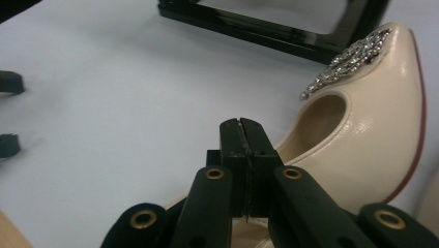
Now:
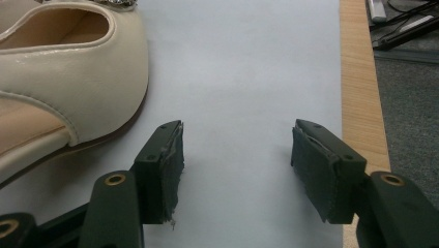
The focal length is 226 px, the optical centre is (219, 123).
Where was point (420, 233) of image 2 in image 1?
on the gripper
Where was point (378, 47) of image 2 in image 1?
out of view
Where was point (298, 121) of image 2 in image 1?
on the gripper
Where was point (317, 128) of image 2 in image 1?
on the gripper
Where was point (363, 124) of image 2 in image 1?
out of view
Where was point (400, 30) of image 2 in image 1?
out of view
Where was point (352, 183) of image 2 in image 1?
on the gripper
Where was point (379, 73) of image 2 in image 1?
out of view
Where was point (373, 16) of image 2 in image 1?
out of view
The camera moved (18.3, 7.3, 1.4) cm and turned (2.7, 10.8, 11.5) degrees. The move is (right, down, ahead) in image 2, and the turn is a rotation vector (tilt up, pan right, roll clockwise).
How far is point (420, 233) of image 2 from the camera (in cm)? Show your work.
In image 1: it moves with the camera, so can't triangulate
Depth ≈ 4.6 cm
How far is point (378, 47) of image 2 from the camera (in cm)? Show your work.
In image 1: out of view, so can't triangulate
Depth ≈ 111.2 cm
